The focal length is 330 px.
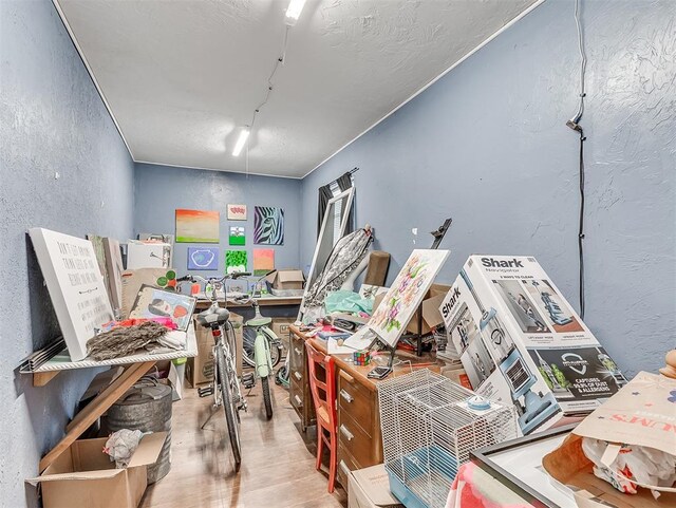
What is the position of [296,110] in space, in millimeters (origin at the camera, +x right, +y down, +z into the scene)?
(-380, -1307, 3020)

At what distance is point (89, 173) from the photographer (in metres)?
2.35

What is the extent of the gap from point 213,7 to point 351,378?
211 cm

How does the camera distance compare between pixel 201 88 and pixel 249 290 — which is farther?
pixel 249 290

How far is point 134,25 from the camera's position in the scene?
1.93m

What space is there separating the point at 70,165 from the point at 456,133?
243cm

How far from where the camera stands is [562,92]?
164 centimetres

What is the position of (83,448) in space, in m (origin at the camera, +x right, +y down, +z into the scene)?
(-1.39, 1.06, 1.81)

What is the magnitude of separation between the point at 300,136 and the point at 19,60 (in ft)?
8.41

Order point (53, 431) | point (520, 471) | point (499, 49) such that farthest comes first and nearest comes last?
point (499, 49), point (53, 431), point (520, 471)

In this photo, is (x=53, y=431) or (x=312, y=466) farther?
(x=312, y=466)

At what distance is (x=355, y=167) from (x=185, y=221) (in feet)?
9.03

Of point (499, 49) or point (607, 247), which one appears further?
point (499, 49)

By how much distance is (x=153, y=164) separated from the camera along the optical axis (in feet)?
15.5

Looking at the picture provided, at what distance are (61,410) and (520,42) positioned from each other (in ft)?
10.5

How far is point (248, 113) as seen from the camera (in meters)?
3.09

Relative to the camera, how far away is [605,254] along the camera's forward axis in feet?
4.77

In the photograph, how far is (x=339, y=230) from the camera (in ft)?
13.2

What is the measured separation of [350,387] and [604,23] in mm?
2073

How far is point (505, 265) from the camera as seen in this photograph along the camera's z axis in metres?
1.52

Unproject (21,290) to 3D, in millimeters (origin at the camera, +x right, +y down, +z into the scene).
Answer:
(-1294, 151, 1357)

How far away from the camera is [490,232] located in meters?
2.03

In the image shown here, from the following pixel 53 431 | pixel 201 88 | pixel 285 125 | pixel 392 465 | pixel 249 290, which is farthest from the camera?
pixel 249 290
